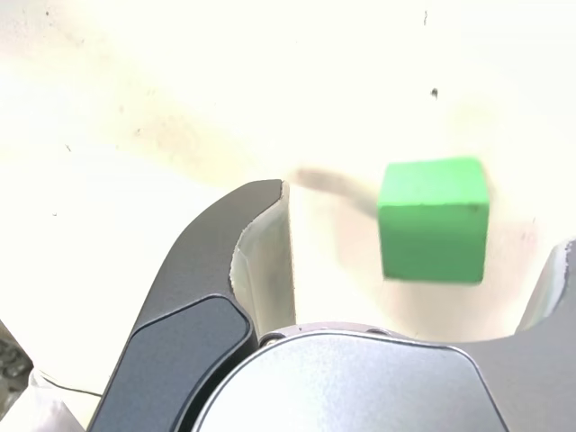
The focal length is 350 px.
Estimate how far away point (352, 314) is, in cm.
23.6
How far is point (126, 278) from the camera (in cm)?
30.3
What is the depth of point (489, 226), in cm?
17.1
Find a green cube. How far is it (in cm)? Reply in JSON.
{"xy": [434, 236], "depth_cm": 14.1}
